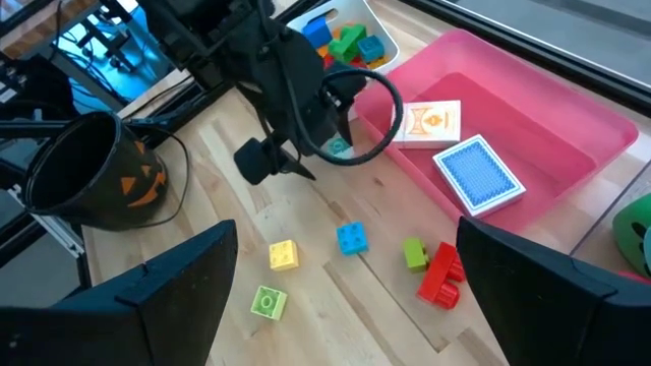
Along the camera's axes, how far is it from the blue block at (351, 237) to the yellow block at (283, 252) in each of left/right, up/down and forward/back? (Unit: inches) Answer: left: 3.4, then down: 0.9, then forward: 0.8
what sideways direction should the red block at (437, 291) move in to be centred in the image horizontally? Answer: left
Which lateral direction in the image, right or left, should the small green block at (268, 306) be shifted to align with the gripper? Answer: right
